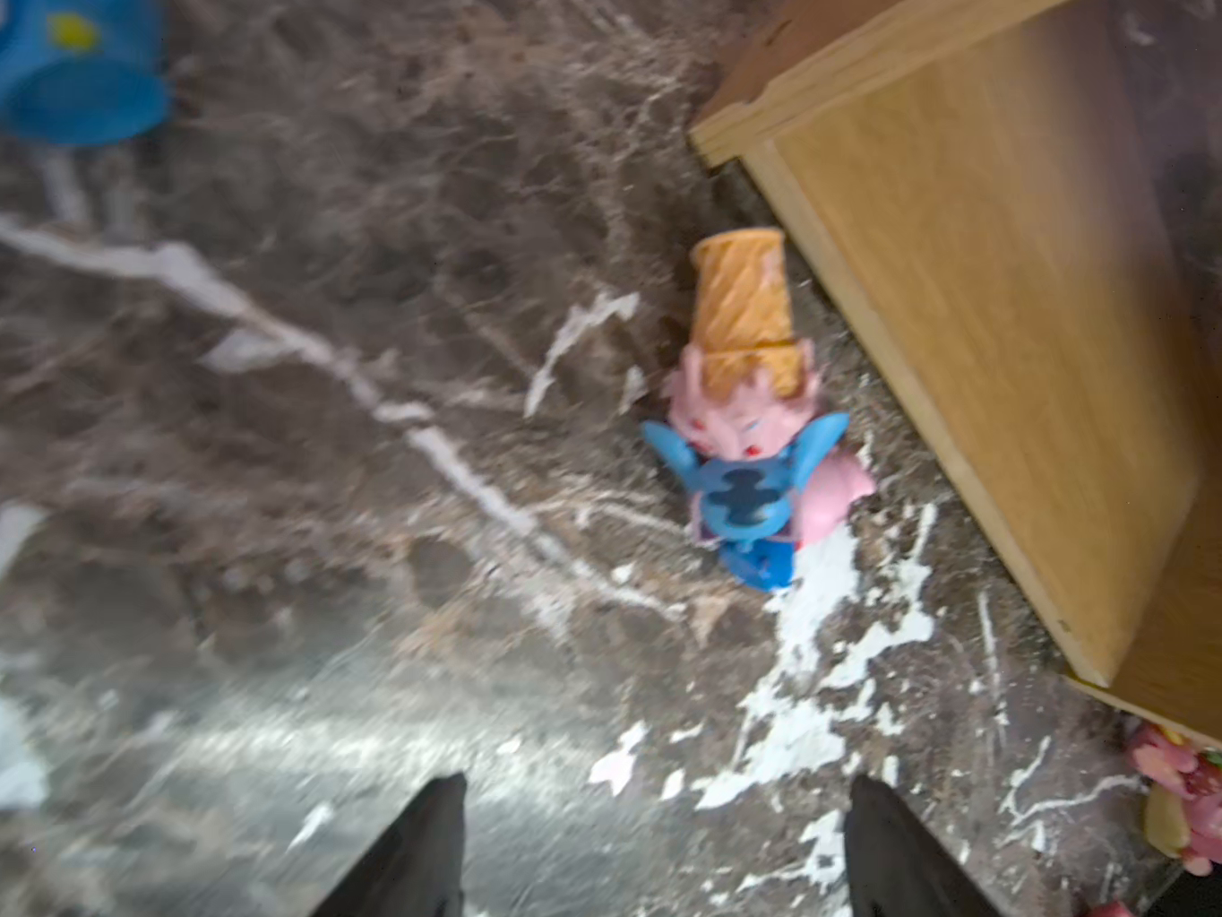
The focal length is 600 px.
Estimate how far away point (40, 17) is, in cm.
8.3
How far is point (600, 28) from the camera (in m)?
0.149
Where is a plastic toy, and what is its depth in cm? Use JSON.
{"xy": [35, 12], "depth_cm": 8.3}
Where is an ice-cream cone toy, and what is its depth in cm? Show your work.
Location: (745, 445)
Endpoints: (653, 446), (818, 386)
Apparent span = √((818 − 653)² + (446 − 386)²) = 176 px
Actual span ≈ 4.5 cm
Depth = focal length × actual span ÷ apparent span = 600 × 4.5 ÷ 176 = 15.3 cm
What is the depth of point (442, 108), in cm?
13.4
